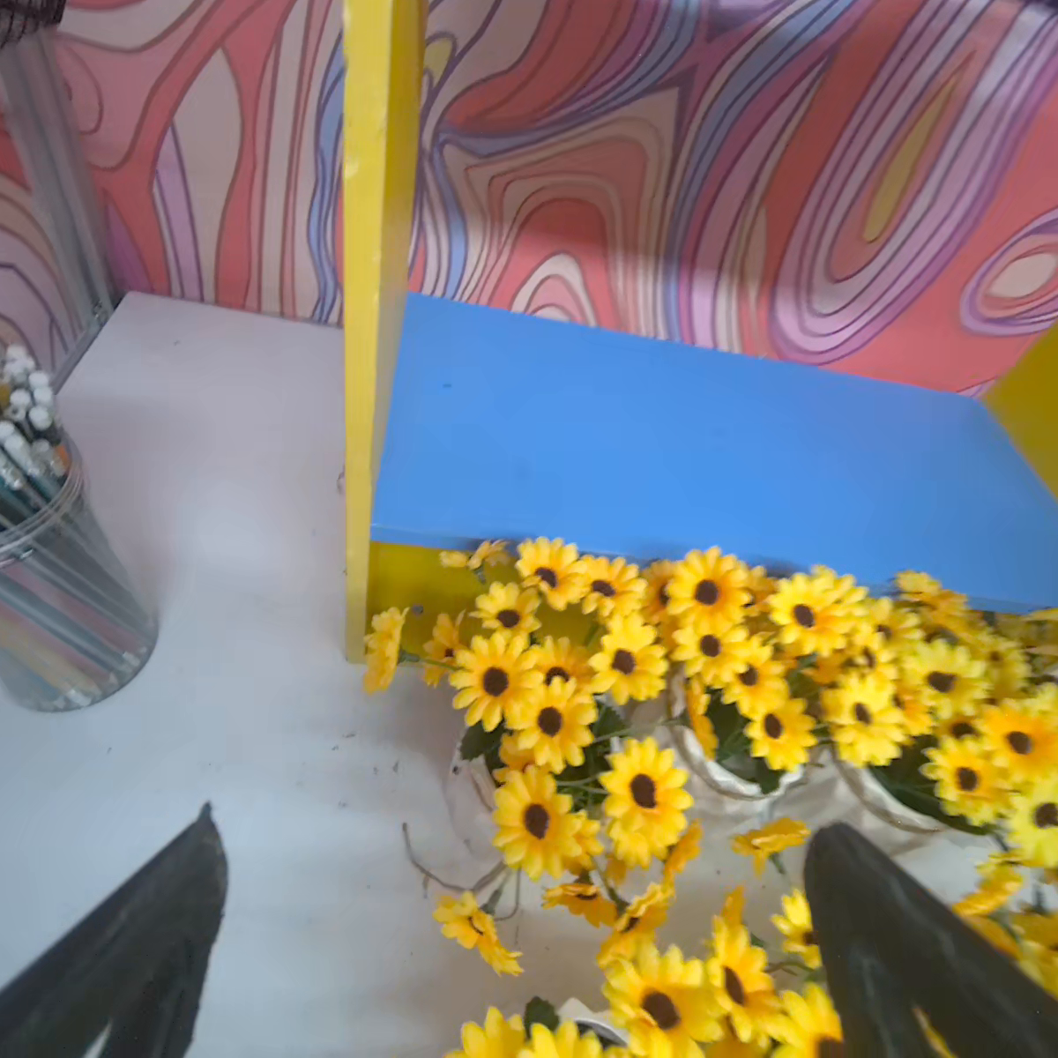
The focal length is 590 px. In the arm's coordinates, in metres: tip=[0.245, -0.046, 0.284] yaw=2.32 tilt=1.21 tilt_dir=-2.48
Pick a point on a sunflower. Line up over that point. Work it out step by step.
Sunflower: pixel (493, 677)
Spot straight below the gripper: (382, 1012)
Offset right in the picture ≈ 0.019 m
Offset up in the picture ≈ 0.091 m
Picture right, in the arm's axes = (cos(yaw), sin(yaw)) = (cos(2.32), sin(2.32)) = (-0.681, 0.732)
Picture up, in the arm's axes = (-sin(yaw), cos(yaw)) = (-0.732, -0.681)
Move = offset right · picture right + offset up · picture up = 0.019 · (-0.681, 0.732) + 0.091 · (-0.732, -0.681) = (-0.080, -0.048) m
Goal = tip + move = (0.245, -0.046) + (-0.080, -0.048) = (0.165, -0.094) m
Distance to move = √((-0.080)² + (-0.048)²) = 0.093 m
Lined up to begin with (within 0.02 m)? 0.093 ≥ 0.02, so no
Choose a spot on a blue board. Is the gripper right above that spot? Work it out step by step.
Blue board: pixel (634, 446)
Spot straight below the gripper: (382, 1012)
Offset right in the picture ≈ 0.106 m
Offset up in the picture ≈ 0.252 m
Picture right, in the arm's axes = (cos(yaw), sin(yaw)) = (cos(2.32), sin(2.32)) = (-0.681, 0.732)
Picture up, in the arm's axes = (-sin(yaw), cos(yaw)) = (-0.732, -0.681)
Move = offset right · picture right + offset up · picture up = 0.106 · (-0.681, 0.732) + 0.252 · (-0.732, -0.681) = (-0.257, -0.094) m
Goal = tip + move = (0.245, -0.046) + (-0.257, -0.094) = (-0.012, -0.140) m
Distance to move = √((-0.257)² + (-0.094)²) = 0.274 m
Lined up (within 0.02 m)? 0.274 ≥ 0.02, so no
